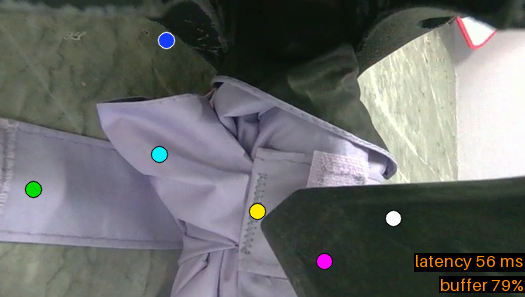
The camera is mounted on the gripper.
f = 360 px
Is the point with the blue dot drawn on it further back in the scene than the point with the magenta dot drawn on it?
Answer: Yes.
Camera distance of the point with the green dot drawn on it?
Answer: It's roughly 9.0 cm from the lens.
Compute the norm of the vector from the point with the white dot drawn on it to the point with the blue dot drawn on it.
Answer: Straight line: 10.0 cm.
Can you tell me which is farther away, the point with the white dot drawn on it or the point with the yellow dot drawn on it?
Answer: Looks like the point with the yellow dot drawn on it.
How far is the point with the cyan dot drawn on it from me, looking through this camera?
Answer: Its depth is about 9.6 cm.
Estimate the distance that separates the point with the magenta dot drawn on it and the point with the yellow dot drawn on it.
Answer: Estimated: 2.7 cm.
